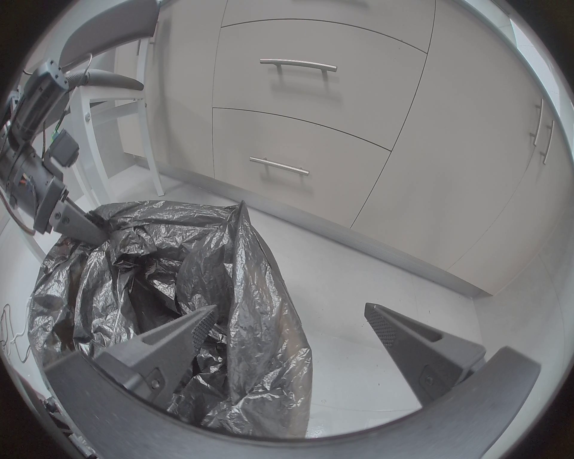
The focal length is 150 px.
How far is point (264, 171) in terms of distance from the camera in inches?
15.99

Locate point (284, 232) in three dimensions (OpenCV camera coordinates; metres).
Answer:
(-0.009, 0.009, 0.524)

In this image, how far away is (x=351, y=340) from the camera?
0.991 feet

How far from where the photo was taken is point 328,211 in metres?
0.413

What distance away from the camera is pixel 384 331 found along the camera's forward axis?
0.067 m

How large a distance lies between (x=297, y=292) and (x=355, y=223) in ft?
0.781

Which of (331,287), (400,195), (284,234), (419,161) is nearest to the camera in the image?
(419,161)

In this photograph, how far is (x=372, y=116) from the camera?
0.239m

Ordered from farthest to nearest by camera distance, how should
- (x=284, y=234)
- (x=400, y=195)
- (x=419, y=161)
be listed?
(x=284, y=234) → (x=400, y=195) → (x=419, y=161)

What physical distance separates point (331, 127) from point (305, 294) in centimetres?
39.3

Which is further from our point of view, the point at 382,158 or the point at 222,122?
the point at 222,122

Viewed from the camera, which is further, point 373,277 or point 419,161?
point 373,277

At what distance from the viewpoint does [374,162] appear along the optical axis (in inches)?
11.57

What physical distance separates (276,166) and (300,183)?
7.5cm

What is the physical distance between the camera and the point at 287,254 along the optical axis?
0.460 meters

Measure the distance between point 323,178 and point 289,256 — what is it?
0.239 m

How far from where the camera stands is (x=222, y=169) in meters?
0.449

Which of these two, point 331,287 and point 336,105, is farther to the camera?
point 331,287

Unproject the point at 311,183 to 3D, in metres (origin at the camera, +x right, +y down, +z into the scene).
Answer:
(0.060, -0.117, 0.382)

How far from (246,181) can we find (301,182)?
172 mm

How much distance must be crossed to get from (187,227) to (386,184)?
1.242 feet

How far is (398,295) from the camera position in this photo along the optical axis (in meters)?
0.410

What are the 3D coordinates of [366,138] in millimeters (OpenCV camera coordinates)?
(164, -188, 270)
